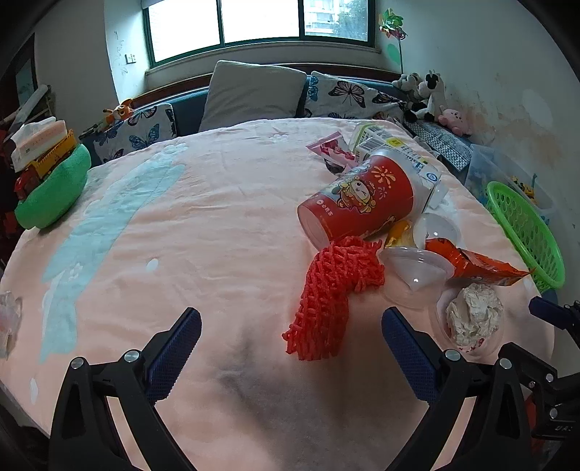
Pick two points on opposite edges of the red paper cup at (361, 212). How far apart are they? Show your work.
Real span ~ 6.1 cm
Edges: (339, 178), (374, 232)
Span in pixels = sqrt((374 - 339)**2 + (232 - 178)**2) = 64 px
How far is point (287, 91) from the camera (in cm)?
96.3
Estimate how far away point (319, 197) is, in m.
0.196
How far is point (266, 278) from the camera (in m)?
0.208
